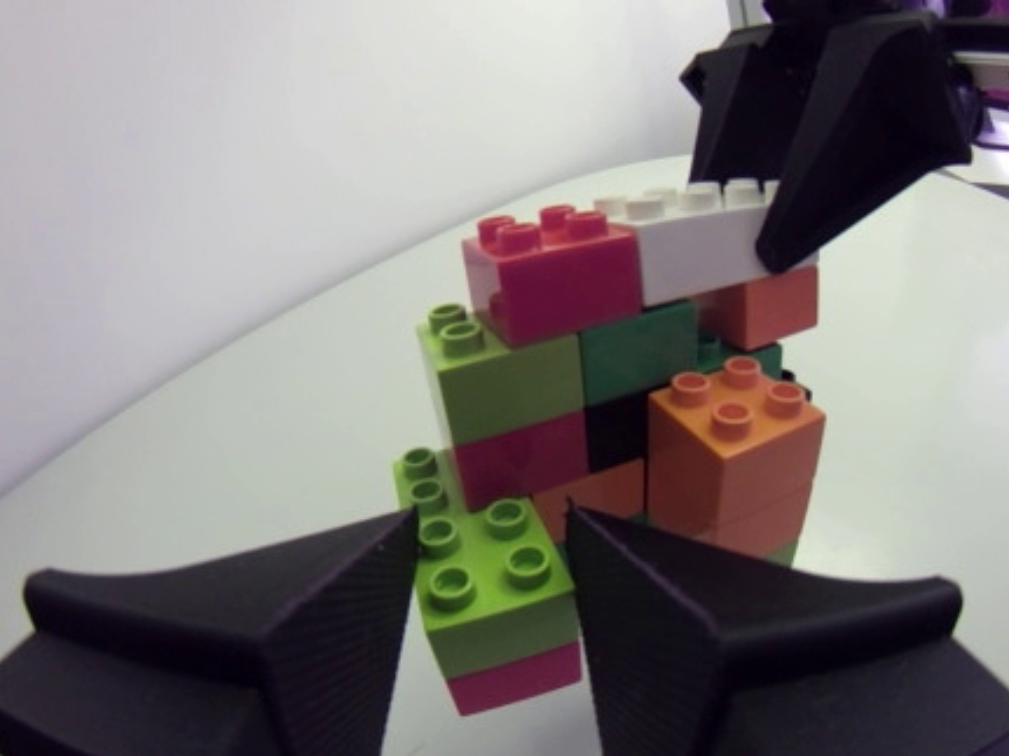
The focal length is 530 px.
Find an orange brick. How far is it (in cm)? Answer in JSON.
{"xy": [757, 312], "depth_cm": 12.6}
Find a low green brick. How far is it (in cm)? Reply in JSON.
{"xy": [506, 387], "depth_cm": 10.9}
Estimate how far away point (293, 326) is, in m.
0.59
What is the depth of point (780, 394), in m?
0.10
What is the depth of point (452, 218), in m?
0.77
